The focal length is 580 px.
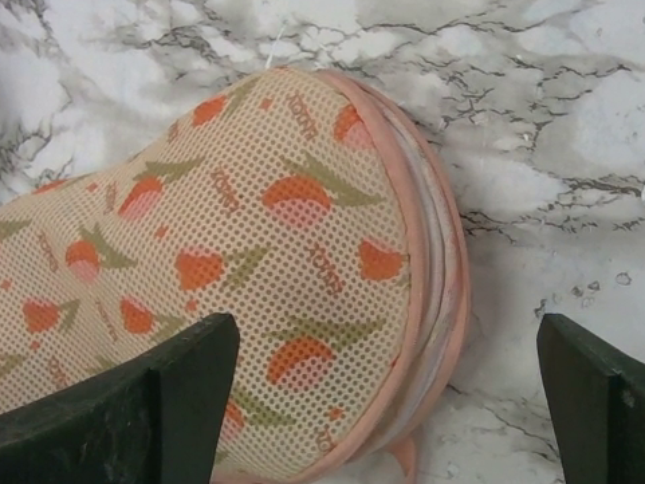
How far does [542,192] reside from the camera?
237 millimetres

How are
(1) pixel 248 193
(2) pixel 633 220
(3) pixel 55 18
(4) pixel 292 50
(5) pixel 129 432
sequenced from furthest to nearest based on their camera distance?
(3) pixel 55 18, (4) pixel 292 50, (1) pixel 248 193, (2) pixel 633 220, (5) pixel 129 432

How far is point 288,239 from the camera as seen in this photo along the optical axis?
9.60 inches

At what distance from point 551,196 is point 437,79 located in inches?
2.94

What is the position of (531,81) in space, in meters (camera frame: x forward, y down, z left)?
(0.240, -0.069, -0.090)

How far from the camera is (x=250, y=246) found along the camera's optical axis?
0.249m

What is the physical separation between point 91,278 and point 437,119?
0.594 ft

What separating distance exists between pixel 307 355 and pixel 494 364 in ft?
0.266

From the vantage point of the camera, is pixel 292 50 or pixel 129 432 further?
pixel 292 50

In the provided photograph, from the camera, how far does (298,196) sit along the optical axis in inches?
9.65

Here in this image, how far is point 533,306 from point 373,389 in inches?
3.00

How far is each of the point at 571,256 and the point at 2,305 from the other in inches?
11.31

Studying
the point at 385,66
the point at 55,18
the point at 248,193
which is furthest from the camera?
the point at 55,18

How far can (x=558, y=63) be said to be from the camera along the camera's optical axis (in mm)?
234

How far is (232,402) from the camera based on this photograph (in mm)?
251

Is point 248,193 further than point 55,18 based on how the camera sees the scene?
No

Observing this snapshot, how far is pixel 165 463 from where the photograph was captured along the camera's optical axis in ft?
0.355

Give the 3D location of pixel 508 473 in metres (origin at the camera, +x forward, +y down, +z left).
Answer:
(0.242, 0.101, -0.081)

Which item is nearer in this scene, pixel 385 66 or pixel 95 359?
pixel 385 66

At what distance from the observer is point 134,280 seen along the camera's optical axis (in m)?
0.277

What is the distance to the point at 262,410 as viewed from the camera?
24.5 centimetres

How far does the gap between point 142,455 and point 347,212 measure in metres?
0.153

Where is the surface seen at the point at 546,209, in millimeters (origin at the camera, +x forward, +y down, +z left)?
(236, -14, -95)
